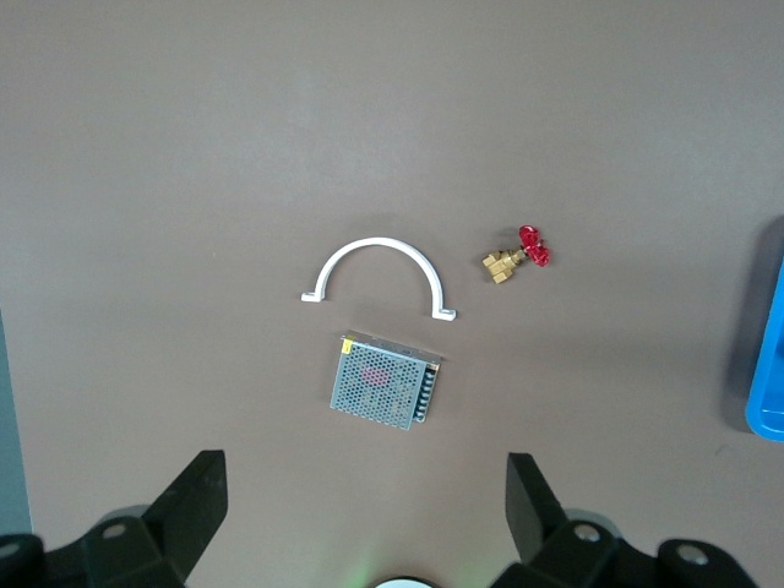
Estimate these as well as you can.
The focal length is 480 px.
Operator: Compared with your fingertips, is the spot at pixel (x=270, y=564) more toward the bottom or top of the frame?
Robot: The spot at pixel (x=270, y=564) is closer to the bottom edge than the fingertips.
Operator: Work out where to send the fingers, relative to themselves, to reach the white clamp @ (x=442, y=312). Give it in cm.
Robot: About 6.8 centimetres to the right, 0.8 centimetres up and 43.0 centimetres forward.
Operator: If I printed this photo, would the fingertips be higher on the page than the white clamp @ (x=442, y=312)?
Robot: No.
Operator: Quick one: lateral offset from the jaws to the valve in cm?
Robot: 13.7 centimetres to the right, more or less.
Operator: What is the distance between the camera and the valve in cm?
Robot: 56.7 centimetres.
